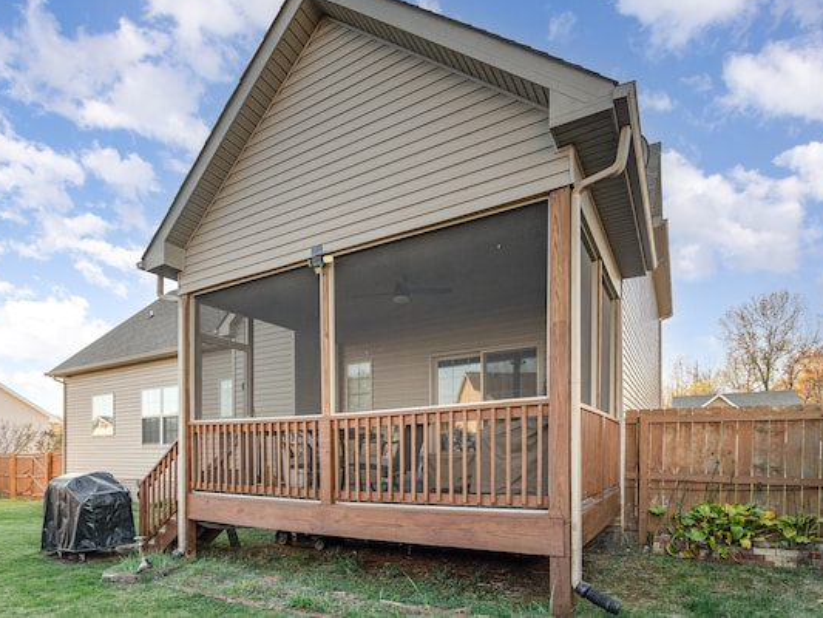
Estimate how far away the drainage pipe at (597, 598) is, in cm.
436.7
